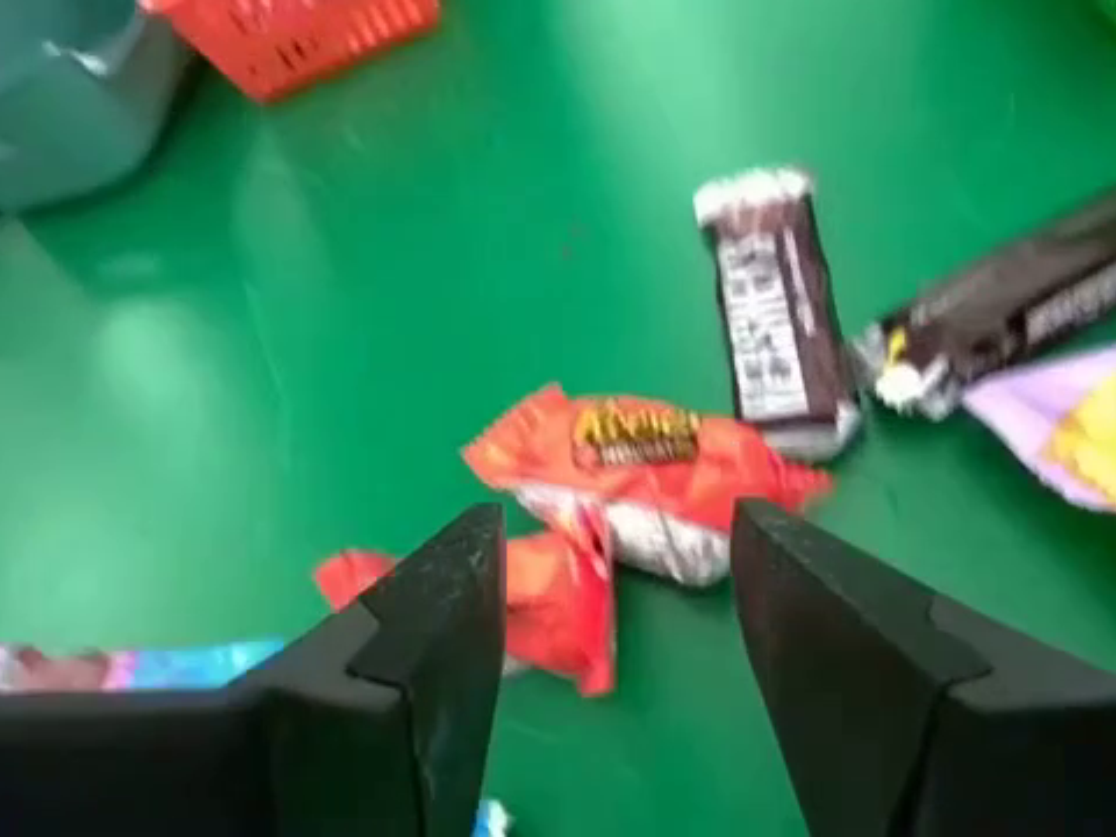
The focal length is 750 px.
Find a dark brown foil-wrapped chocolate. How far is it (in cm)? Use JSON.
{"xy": [754, 208], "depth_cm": 19.8}
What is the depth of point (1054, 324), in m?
0.153
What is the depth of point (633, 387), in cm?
19.2
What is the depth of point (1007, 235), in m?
0.180
